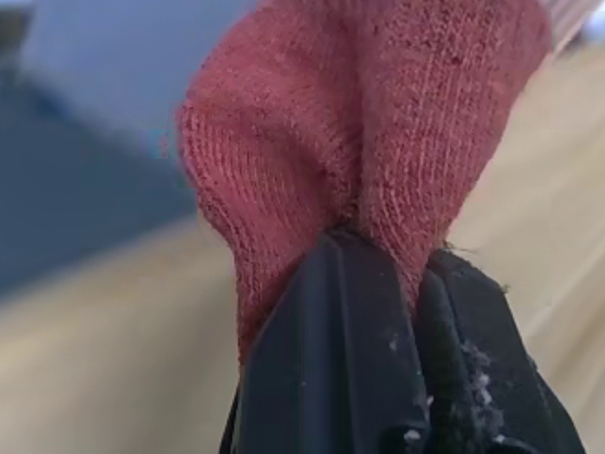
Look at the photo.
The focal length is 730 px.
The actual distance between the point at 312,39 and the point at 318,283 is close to 2 inches.
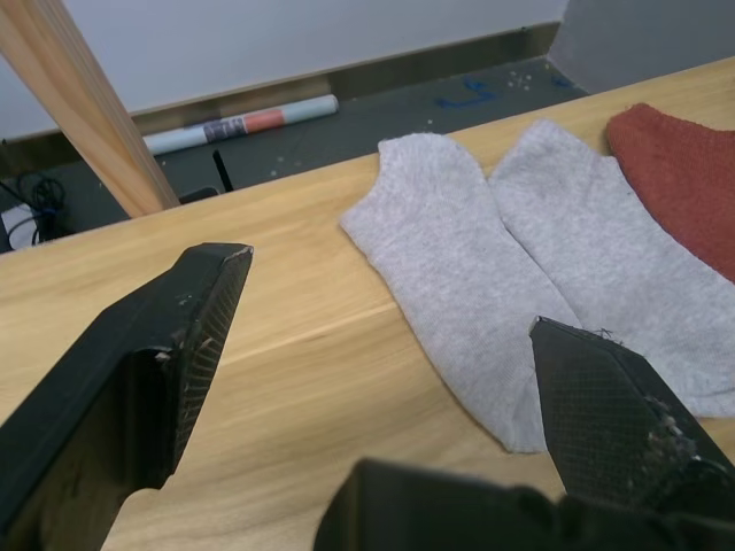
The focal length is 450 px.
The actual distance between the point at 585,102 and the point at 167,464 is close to 12 inches.
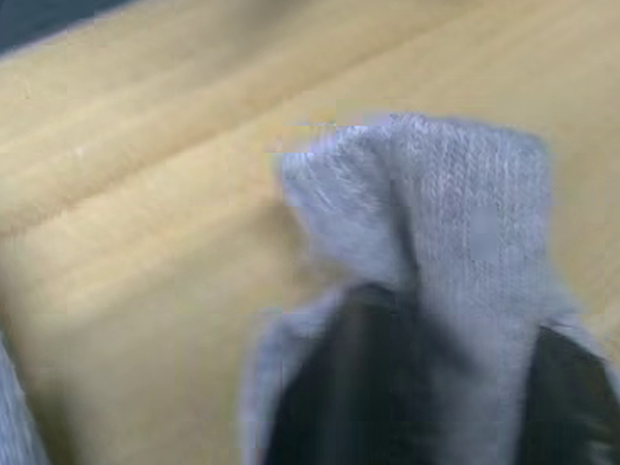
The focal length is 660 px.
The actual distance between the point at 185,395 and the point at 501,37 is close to 4 inches.
